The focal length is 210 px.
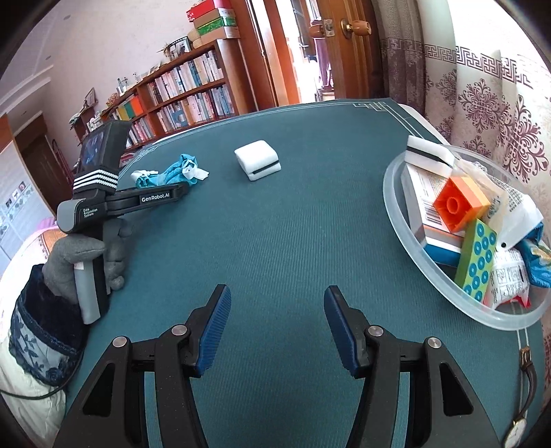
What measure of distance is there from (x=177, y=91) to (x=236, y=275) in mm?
1554

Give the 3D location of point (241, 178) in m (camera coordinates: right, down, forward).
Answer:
(-0.048, -0.076, 0.284)

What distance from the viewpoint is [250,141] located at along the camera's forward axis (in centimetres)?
36.3

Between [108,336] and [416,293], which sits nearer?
[416,293]

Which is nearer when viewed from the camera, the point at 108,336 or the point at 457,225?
the point at 457,225

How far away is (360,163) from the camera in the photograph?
250 mm

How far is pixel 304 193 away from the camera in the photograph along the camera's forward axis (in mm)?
233

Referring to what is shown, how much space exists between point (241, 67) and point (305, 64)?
1.752 metres

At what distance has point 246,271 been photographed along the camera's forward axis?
183mm

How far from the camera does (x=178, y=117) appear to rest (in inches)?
50.65

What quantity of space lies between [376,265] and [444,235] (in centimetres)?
6.1

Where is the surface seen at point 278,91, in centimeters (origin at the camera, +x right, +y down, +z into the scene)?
(1.6, -97.8, 123.0)

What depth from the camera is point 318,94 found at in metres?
2.594

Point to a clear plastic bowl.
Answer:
[404, 225]

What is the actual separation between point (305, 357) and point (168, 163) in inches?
17.29

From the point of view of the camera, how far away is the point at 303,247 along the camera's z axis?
0.610 ft

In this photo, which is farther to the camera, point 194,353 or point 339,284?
point 339,284

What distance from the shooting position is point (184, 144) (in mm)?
455
